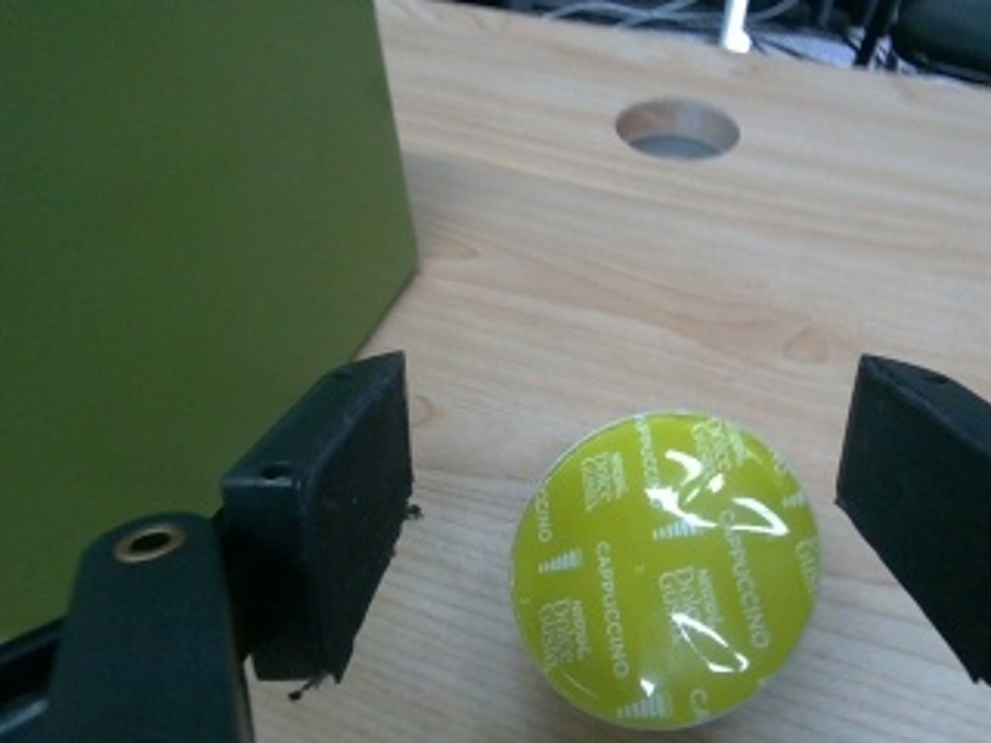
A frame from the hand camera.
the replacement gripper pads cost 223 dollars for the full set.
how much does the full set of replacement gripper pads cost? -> 223 dollars
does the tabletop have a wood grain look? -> yes, it does
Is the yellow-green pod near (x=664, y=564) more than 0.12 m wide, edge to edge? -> No
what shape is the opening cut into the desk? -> round
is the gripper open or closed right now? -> open
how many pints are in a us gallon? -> there are 8 pints in a us gallon.
